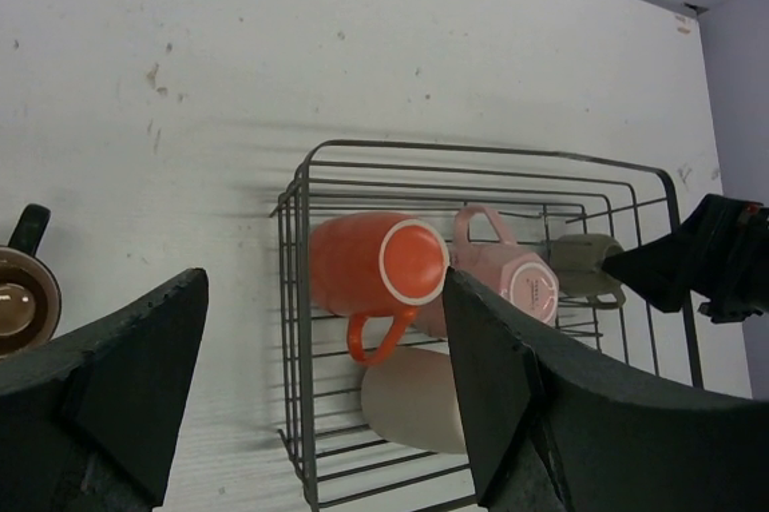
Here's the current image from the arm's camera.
Left or right: which way does the rack @ (x=369, y=483) travel to reach the pink cup @ (x=506, y=266) in this shot?
Right.
For alignment with the gripper, which side of the frame should the orange cup @ (x=377, y=264) be shifted toward?
Left.
If the gripper moves 6 centimetres forward, will its fingertips undershoot the orange cup @ (x=377, y=264)?
Yes.
Moving the rack @ (x=369, y=483) toward the pink cup @ (x=506, y=266): up or down, as seen in the picture?
Up.
Up or down in the image: which way must the rack @ (x=369, y=483) move to reach the orange cup @ (x=377, y=264)?
Up.
